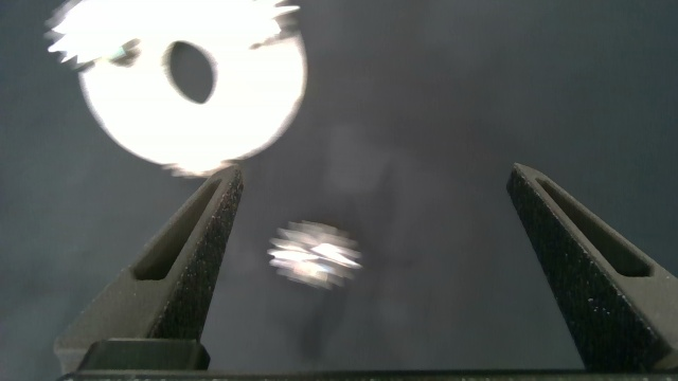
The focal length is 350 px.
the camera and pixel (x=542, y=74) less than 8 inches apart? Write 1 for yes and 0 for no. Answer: 0
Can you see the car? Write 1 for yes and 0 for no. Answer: 0
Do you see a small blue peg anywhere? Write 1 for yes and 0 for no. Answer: 0
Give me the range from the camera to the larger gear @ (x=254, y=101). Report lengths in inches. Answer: 9.7 inches
